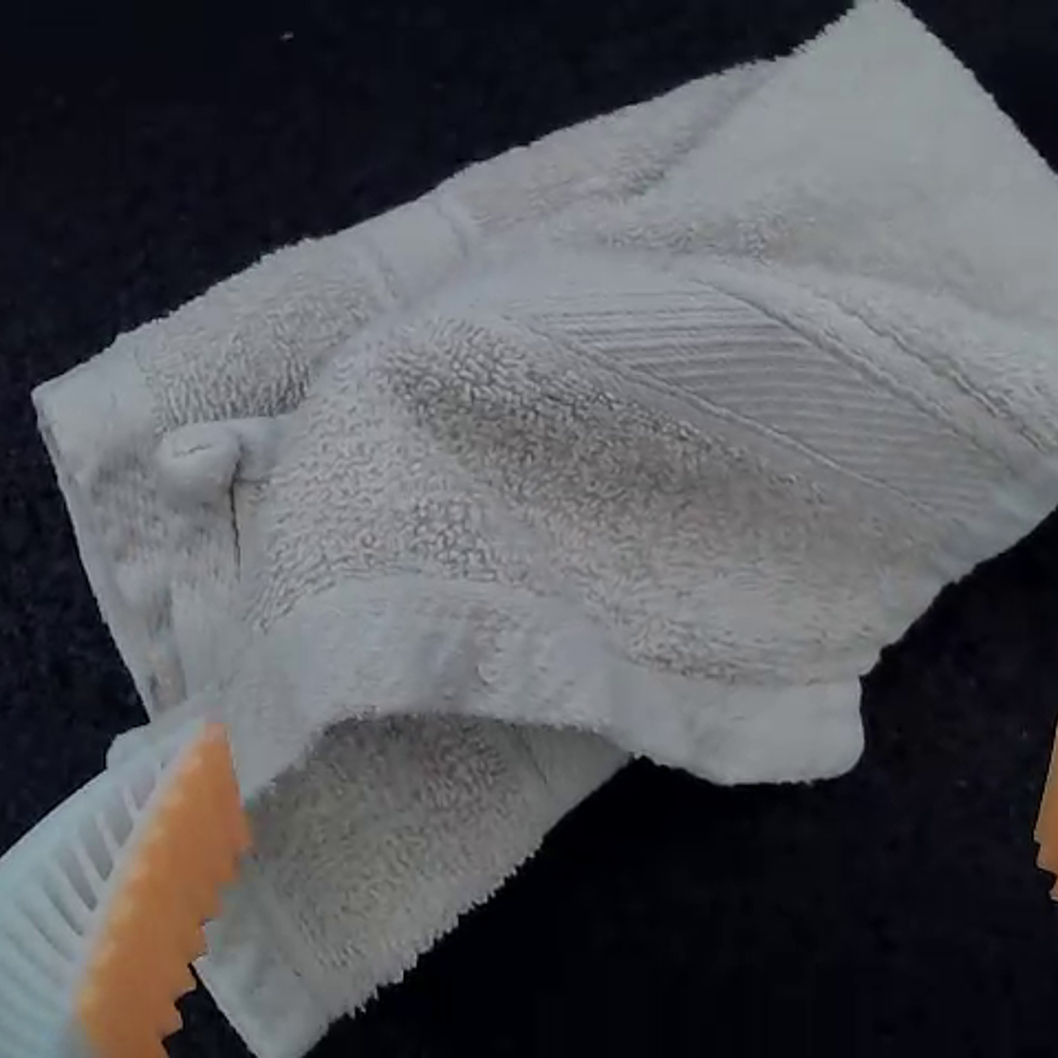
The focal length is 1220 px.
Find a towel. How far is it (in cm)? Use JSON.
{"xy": [616, 463], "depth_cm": 17.9}
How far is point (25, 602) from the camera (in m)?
0.204
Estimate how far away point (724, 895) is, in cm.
21.7
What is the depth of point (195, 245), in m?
0.231
